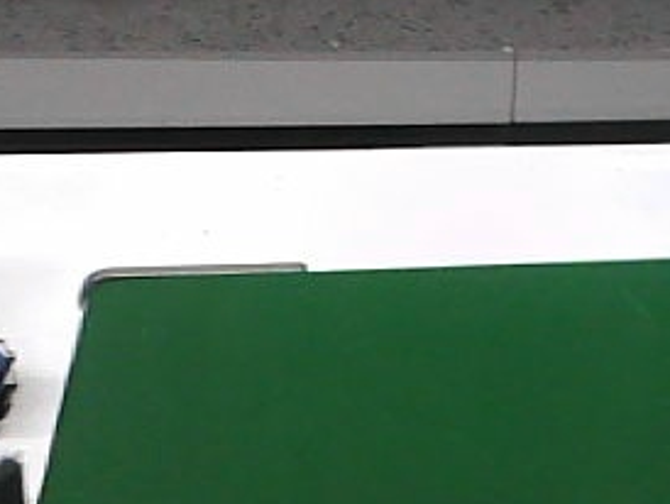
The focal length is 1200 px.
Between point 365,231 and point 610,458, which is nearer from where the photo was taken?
point 610,458

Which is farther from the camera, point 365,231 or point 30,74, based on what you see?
point 30,74

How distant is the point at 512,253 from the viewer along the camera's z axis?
0.55m

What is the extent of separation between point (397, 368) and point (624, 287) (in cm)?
9.1

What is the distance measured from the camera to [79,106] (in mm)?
614

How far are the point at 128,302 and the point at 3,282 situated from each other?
0.14 metres

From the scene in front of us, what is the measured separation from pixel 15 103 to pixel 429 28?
0.21m

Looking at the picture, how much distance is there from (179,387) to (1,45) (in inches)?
10.45

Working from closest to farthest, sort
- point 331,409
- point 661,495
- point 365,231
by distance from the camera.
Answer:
point 661,495 → point 331,409 → point 365,231

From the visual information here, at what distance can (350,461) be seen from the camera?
364 mm

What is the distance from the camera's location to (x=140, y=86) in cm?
60.5

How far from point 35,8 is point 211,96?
0.298 feet

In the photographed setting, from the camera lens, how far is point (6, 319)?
52.5 cm

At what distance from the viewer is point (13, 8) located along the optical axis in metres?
0.57

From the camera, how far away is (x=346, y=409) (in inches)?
14.99

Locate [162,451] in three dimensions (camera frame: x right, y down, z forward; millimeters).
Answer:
(-52, 61, 372)

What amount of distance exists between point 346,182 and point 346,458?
0.25 metres

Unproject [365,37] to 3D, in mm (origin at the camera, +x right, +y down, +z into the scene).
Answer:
(15, -103, 580)

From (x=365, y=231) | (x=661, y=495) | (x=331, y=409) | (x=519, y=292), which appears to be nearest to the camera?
(x=661, y=495)

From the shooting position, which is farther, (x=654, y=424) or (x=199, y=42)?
(x=199, y=42)

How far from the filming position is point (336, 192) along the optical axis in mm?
589

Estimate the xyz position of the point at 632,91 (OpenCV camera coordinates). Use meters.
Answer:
(0.152, -0.082, 0.602)

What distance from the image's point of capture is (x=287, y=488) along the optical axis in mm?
357
